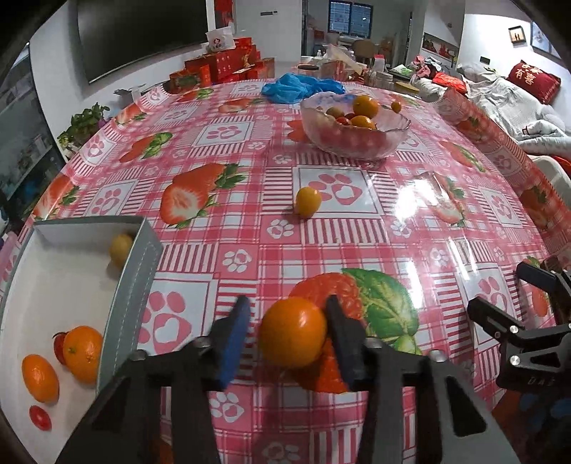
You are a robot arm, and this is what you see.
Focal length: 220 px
Operator: Keeping the orange fruit at [293, 332] where it is, which way must the yellow fruit at [121, 247] be moved to reach it, right or left? Return JSON.
Robot: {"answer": "right"}
Operator: Starting from the small yellow-orange fruit at [307, 201], which way in the image do you go to reach the grey box at [139, 285]: up or down? Return JSON.
Robot: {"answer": "down"}
Operator: Which horizontal direction in the frame leads the small yellow-orange fruit at [307, 201] to the yellow fruit at [121, 247]? Return JSON.
Robot: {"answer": "left"}
Operator: Is the orange fruit at [293, 332] at a larger or smaller distance from the camera than the small yellow-orange fruit at [307, 201]? Say farther or closer. Return JSON.
Robot: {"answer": "closer"}
